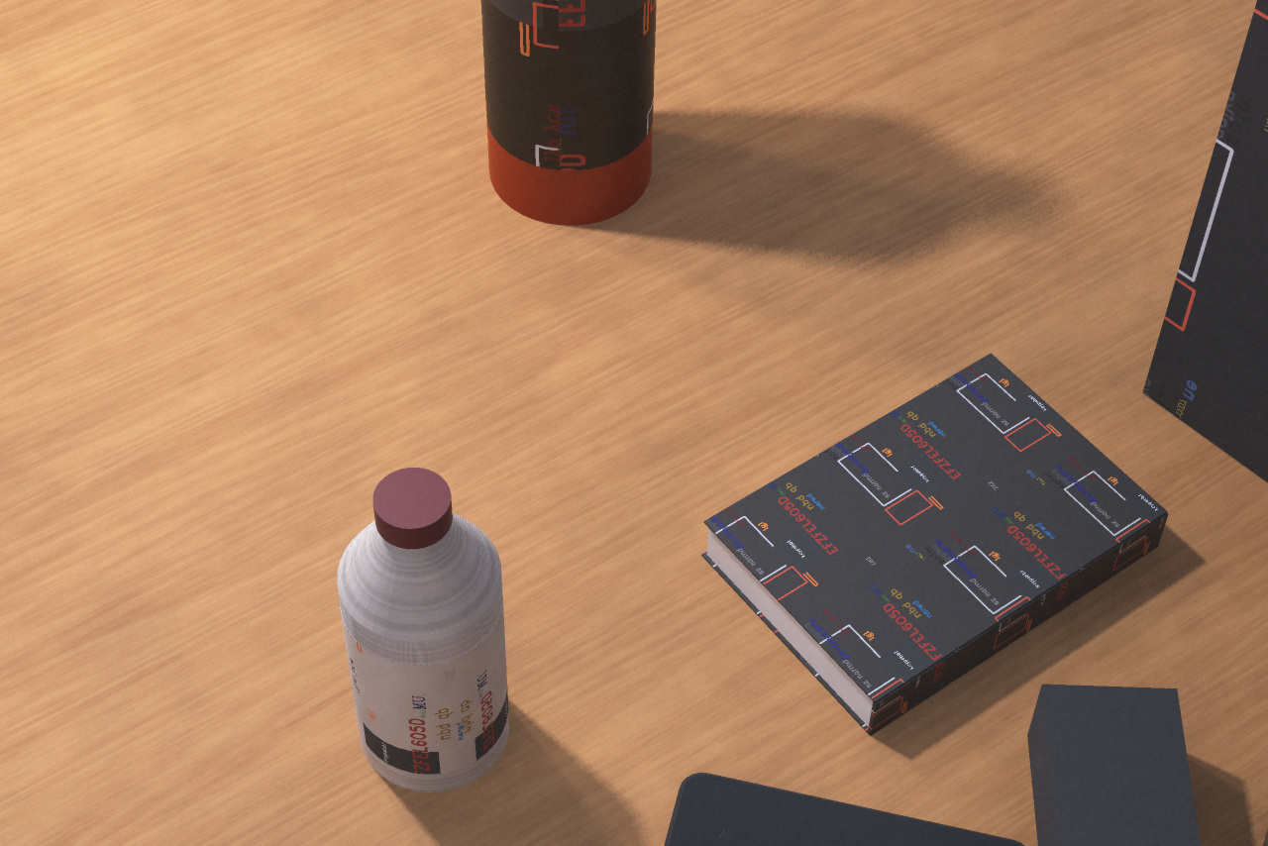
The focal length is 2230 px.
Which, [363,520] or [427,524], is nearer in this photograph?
[427,524]

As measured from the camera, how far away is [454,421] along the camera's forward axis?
3.588 feet

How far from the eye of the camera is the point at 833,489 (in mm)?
1036

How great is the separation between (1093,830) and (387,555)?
1.008ft

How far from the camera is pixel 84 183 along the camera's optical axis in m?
1.196

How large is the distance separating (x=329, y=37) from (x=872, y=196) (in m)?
0.328

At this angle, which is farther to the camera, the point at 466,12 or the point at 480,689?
the point at 466,12

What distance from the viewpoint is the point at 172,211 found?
118.4 centimetres

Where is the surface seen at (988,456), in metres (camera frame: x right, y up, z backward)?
(0.167, -0.016, -1.051)

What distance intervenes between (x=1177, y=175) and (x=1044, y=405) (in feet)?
0.703

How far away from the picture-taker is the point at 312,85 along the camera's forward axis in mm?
1250

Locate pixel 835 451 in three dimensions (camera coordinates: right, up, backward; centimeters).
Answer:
(9.5, -1.3, -105.1)

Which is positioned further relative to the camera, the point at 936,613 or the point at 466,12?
the point at 466,12

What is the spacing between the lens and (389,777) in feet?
3.148

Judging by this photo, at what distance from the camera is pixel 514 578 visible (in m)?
1.033

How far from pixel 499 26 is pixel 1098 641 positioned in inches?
16.27

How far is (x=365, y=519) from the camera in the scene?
3.458ft

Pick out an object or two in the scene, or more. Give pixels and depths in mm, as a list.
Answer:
- book (931,540): 1018 mm
